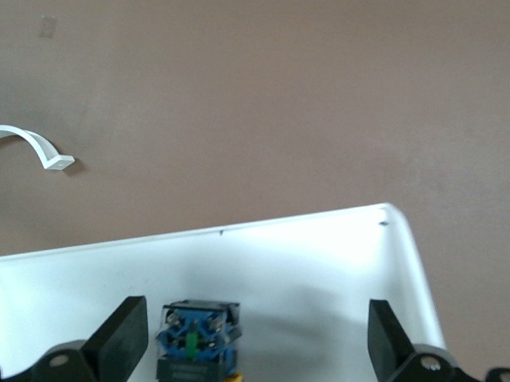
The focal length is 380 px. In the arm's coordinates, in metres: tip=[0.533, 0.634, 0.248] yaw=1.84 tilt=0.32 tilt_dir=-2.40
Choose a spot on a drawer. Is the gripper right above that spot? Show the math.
Drawer: pixel (312, 264)
Going straight down, the gripper lands at: (278, 291)
Offset right in the picture ≈ 0.020 m
Offset up in the picture ≈ 0.014 m
Picture right, in the arm's axes = (cos(yaw), sin(yaw)) = (cos(1.84), sin(1.84)) = (-0.266, 0.964)
Picture up, in the arm's axes = (-sin(yaw), cos(yaw)) = (-0.964, -0.266)
Move = offset right × picture right + offset up × picture up = 0.020 × (-0.266, 0.964) + 0.014 × (-0.964, -0.266) = (-0.019, 0.016) m
Goal = tip + move = (0.533, 0.634) + (-0.019, 0.016) = (0.514, 0.650) m
Distance to move = √((-0.019)² + 0.016²) = 0.025 m
Lined up (within 0.02 m)? 0.025 ≥ 0.02, so no
